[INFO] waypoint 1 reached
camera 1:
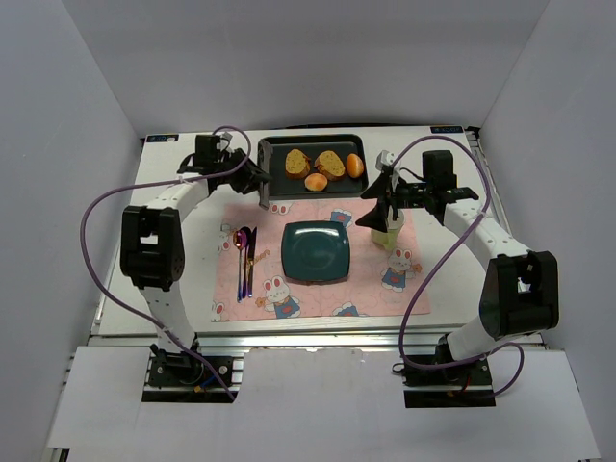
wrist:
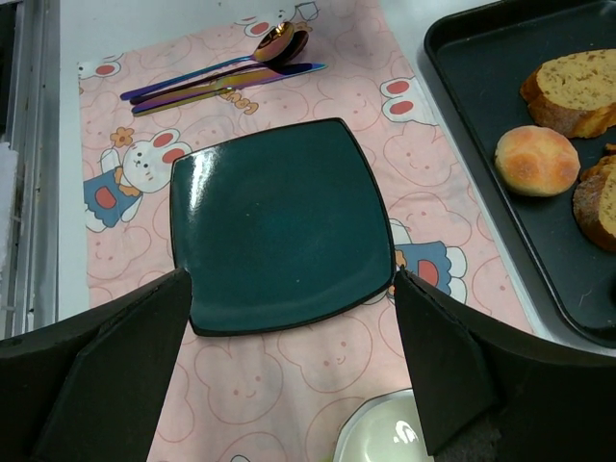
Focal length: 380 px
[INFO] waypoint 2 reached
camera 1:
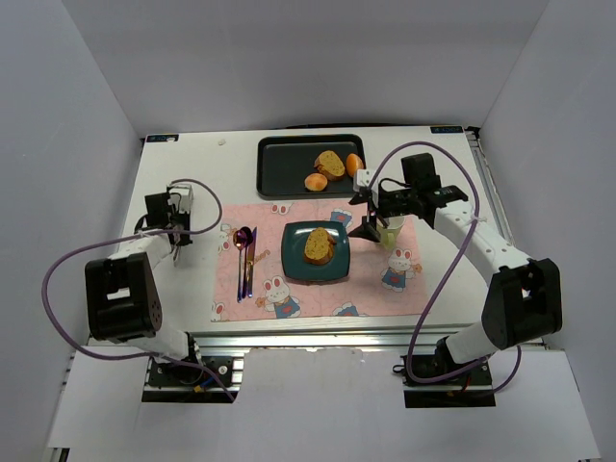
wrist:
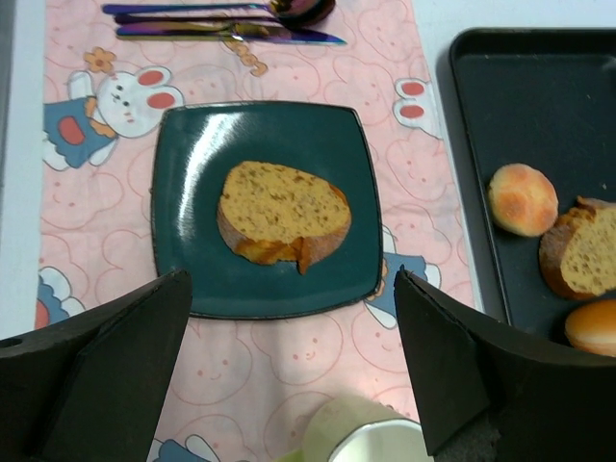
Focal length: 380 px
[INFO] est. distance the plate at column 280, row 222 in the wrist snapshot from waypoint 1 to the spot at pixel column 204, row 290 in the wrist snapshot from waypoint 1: 8.6 cm
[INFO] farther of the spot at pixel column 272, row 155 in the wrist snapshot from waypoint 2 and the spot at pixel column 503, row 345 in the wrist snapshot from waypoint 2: The spot at pixel column 272, row 155 in the wrist snapshot from waypoint 2
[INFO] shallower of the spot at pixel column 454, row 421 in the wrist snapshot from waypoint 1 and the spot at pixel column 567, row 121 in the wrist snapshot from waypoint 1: The spot at pixel column 454, row 421 in the wrist snapshot from waypoint 1
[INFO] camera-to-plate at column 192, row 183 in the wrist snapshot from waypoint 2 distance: 30.6 cm
